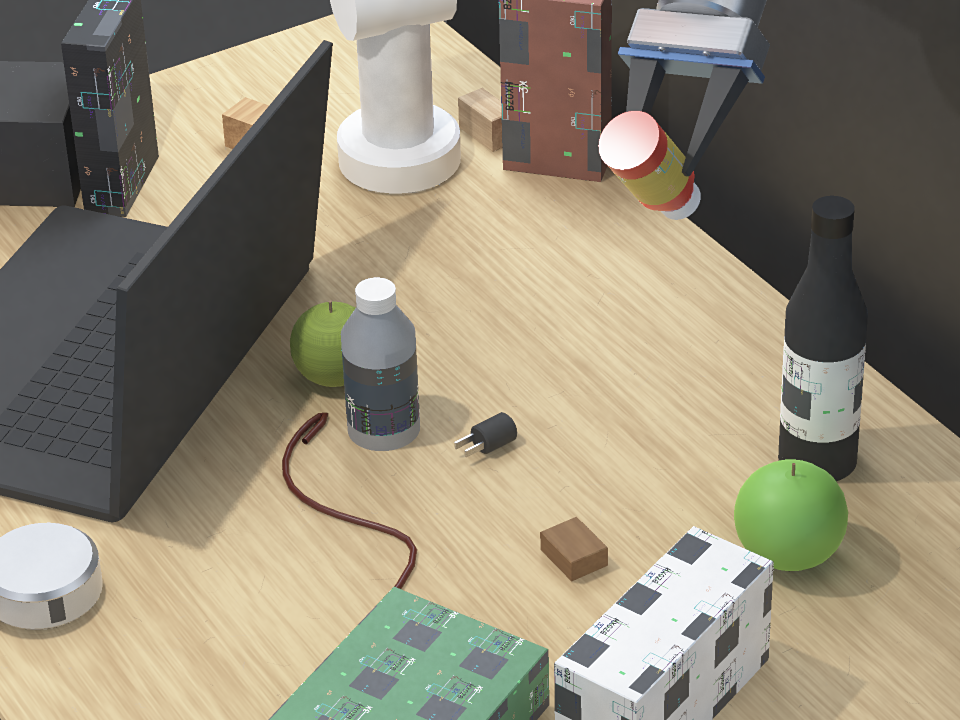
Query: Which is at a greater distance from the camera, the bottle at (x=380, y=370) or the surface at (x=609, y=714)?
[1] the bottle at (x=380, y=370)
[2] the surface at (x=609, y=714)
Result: 1
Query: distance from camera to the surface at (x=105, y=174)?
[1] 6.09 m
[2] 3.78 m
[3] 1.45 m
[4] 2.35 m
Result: 4
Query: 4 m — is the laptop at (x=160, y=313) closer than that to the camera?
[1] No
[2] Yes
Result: 2
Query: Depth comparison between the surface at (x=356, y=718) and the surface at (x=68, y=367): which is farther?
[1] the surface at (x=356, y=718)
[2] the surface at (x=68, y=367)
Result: 2
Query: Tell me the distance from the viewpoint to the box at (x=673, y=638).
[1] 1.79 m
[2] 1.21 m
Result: 1
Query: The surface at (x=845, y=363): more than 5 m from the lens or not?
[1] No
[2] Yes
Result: 1
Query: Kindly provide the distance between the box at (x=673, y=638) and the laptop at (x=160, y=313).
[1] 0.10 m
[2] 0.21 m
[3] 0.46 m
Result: 3
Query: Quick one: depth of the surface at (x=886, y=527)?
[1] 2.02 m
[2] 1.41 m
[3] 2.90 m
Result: 1
